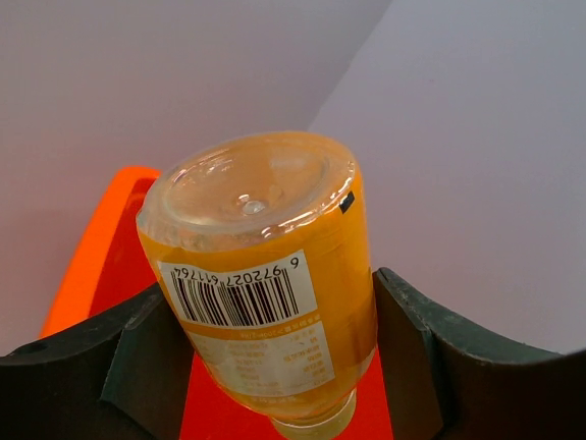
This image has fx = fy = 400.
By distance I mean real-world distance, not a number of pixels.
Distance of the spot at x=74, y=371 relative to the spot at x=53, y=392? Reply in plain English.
Going straight from the spot at x=53, y=392 to the spot at x=74, y=371 covers 6 mm.
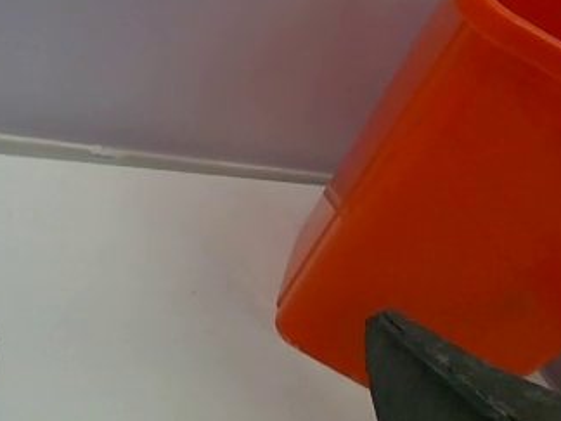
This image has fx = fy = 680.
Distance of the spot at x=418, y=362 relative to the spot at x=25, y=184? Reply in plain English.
Going straight from the spot at x=25, y=184 to the spot at x=418, y=362 covers 632 mm.
